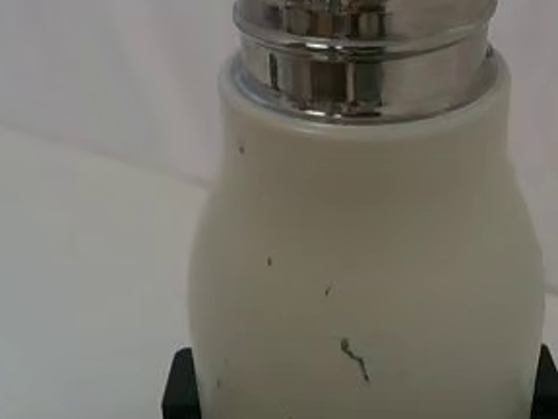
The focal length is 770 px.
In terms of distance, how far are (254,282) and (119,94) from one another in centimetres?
51.9

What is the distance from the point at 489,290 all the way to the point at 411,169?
0.094 feet

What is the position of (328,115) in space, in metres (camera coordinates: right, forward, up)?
(0.007, 0.113, 0.014)

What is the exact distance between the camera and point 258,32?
0.378 ft

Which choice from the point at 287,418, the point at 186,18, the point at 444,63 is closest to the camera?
the point at 444,63

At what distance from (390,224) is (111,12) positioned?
51.2 centimetres

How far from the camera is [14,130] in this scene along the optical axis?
2.515 feet

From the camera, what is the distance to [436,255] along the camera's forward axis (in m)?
0.121

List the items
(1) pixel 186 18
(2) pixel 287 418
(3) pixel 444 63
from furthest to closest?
1. (1) pixel 186 18
2. (2) pixel 287 418
3. (3) pixel 444 63

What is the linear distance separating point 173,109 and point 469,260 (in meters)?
0.489

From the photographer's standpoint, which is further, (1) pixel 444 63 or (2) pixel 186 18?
(2) pixel 186 18

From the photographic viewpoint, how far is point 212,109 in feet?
1.871

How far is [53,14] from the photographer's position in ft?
2.035

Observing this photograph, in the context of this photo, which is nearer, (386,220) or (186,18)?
(386,220)

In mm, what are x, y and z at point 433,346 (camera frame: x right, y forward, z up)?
(25, 126, -22)

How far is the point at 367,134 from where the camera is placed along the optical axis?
4.40 inches

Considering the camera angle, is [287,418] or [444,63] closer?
[444,63]

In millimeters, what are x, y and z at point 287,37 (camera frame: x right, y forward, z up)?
(1, 112, 25)

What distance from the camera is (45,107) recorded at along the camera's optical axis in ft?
2.238

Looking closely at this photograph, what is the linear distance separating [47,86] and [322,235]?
596 mm

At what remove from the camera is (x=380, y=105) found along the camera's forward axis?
111 mm

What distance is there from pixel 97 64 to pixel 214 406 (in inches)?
20.19

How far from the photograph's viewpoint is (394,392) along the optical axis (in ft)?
0.421
